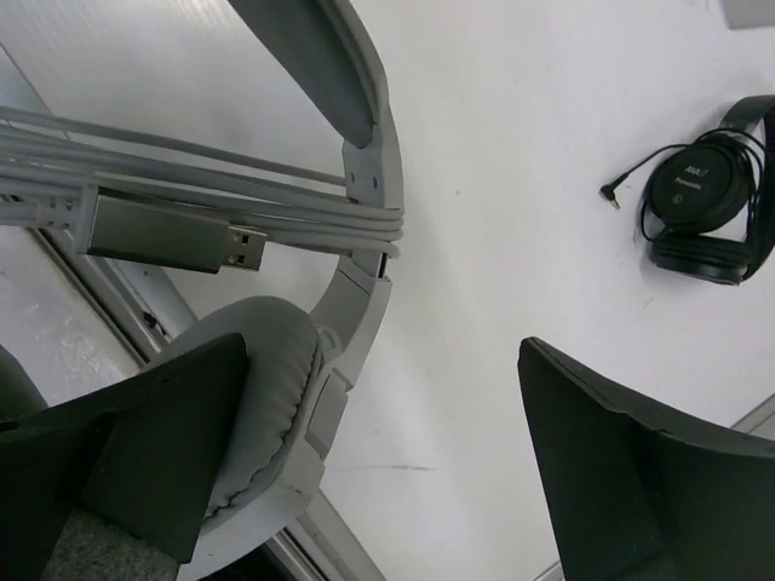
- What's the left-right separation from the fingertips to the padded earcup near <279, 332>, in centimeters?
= left 3.3
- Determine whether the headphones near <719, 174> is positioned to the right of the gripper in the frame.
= yes
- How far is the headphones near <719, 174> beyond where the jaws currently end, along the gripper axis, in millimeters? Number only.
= 212
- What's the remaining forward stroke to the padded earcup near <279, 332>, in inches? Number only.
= 0.3
